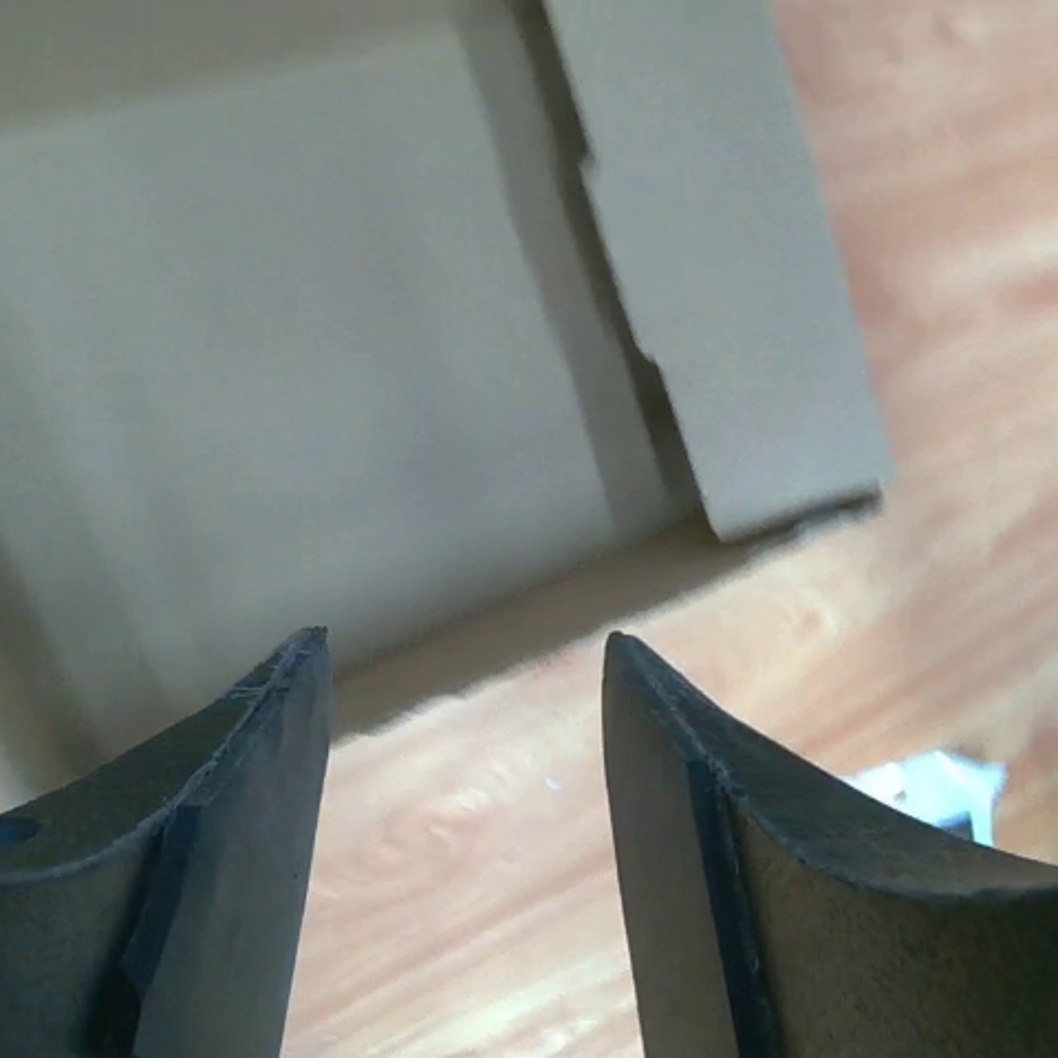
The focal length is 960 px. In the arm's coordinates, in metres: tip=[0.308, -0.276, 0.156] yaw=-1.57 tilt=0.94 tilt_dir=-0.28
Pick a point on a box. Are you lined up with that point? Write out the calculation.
Box: pixel (309, 307)
Where the gripper would land if lowered vertically: (292, 592)
Error right in the image ≈ 0.004 m
Error up in the image ≈ 0.086 m
Image right, in the arm's axes = (cos(yaw), sin(yaw)) = (cos(-1.57), sin(-1.57)) = (0.001, -1.000)
Image up, in the arm's axes = (-sin(yaw), cos(yaw)) = (1.000, 0.001)
Move = error right × image right + error up × image up = 0.004 × (0.001, -1.000) + 0.086 × (1.000, 0.001) = (0.086, -0.004) m
Goal = tip + move = (0.308, -0.276) + (0.086, -0.004) = (0.394, -0.280) m
Length of the move = √(0.086² + (-0.004)²) = 0.086 m
Lined up (within 0.02 m)? 0.086 ≥ 0.02, so no
